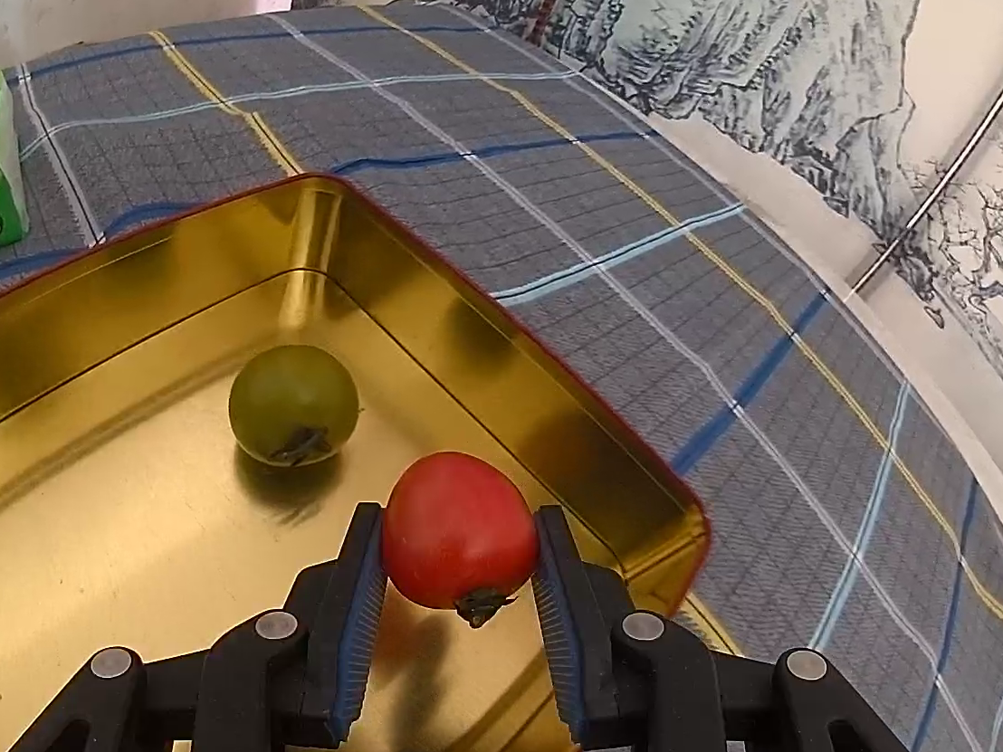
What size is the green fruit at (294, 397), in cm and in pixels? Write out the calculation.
Physical span ≈ 3.3 cm
Opposite edges: (294, 345), (294, 465)
Span in the image = 465 - 345 = 120 px
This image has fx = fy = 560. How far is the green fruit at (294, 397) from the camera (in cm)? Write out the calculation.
Distance = focal length × physical span / span in the image = 560 × 3.3 / 120 = 15.4 cm
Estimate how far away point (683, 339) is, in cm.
26.9
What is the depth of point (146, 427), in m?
0.158
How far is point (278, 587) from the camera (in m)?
0.144
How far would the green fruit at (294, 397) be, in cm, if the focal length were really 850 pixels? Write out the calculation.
Distance = focal length × physical span / span in the image = 850 × 3.3 / 120 = 23.4 cm
